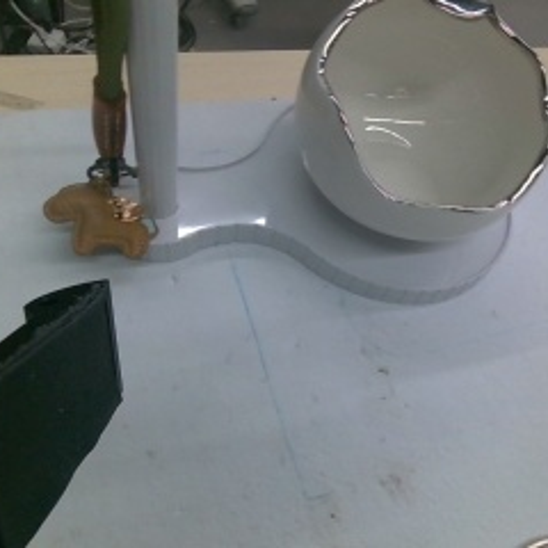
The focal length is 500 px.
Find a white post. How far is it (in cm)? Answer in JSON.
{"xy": [154, 28], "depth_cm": 17.7}
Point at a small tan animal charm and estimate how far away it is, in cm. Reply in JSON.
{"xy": [103, 213], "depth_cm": 25.2}
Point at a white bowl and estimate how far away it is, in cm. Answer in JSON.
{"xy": [425, 126], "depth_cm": 30.7}
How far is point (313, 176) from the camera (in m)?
0.26
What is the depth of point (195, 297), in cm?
26.2
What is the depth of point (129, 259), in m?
0.27
